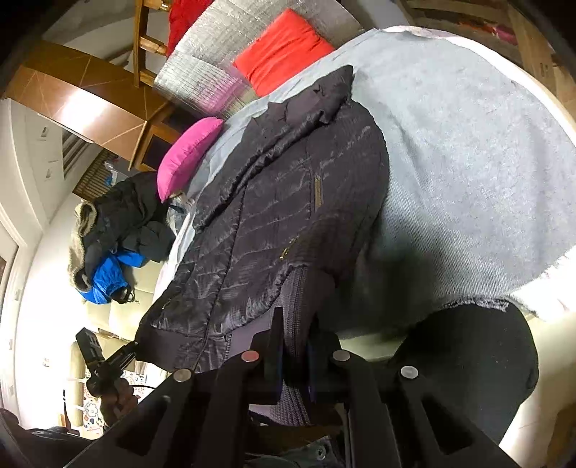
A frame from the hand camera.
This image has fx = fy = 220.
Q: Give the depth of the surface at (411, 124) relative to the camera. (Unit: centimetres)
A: 19.5 cm
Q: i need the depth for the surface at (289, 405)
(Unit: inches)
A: 3.4 in
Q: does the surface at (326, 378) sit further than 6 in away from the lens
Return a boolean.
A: false
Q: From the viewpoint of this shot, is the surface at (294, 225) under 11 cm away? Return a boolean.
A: false
